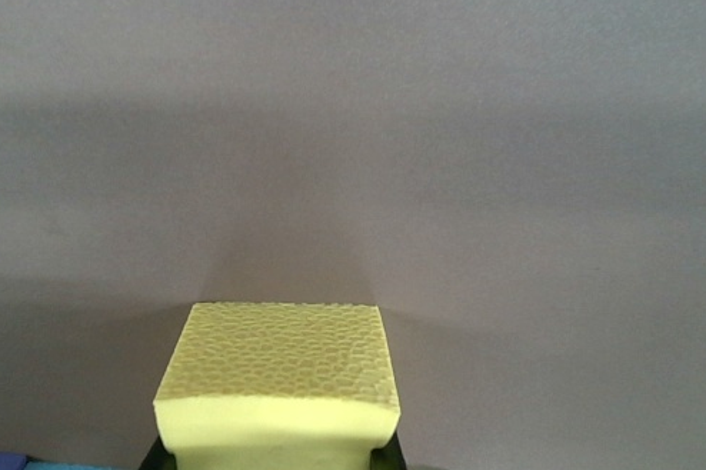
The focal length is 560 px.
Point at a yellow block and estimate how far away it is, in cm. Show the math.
Location: (276, 402)
Edges: (165, 440), (386, 440)
Apparent span = 386 − 165 = 221 px
Physical span ≈ 5.2 cm
Distance = focal length × physical span / apparent span = 560 × 5.2 / 221 = 13.2 cm
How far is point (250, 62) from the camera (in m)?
0.16
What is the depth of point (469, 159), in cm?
16.9
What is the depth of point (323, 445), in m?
0.13
